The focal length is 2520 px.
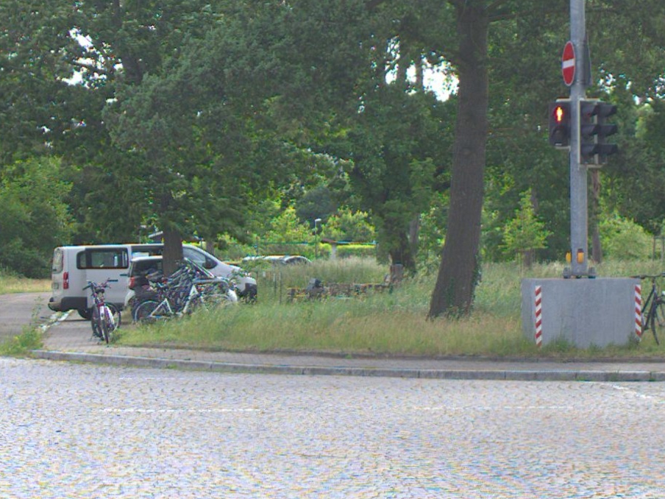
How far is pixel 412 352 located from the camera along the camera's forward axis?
3494 centimetres

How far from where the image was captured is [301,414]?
23712 millimetres

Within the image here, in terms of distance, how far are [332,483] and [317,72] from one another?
2134 cm

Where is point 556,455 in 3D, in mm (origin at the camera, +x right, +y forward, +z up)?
(1709, 19363, -1561)

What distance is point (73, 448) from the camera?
19494 millimetres

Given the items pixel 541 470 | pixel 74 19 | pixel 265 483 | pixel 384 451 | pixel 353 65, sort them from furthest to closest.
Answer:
pixel 74 19 → pixel 353 65 → pixel 384 451 → pixel 541 470 → pixel 265 483

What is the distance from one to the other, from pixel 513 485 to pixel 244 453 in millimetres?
3140

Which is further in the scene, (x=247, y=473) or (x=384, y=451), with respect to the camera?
(x=384, y=451)

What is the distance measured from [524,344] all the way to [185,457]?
52.1 feet

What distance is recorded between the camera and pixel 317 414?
2368cm

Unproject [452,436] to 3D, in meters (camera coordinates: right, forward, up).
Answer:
(0.98, 20.87, -1.53)

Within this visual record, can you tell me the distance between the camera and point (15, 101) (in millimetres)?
52950

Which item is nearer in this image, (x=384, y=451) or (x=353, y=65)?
(x=384, y=451)

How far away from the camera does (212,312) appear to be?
46220 mm

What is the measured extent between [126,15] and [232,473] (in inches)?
1343

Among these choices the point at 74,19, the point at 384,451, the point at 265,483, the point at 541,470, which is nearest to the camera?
the point at 265,483

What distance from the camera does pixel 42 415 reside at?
2346 centimetres

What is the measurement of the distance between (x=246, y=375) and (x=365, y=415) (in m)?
7.31

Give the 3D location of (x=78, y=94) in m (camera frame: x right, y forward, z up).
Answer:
(-5.39, 53.30, 3.26)

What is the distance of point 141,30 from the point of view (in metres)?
52.3

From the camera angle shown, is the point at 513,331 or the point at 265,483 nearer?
the point at 265,483

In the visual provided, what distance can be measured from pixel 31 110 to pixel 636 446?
34.4 m

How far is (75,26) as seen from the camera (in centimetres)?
5132
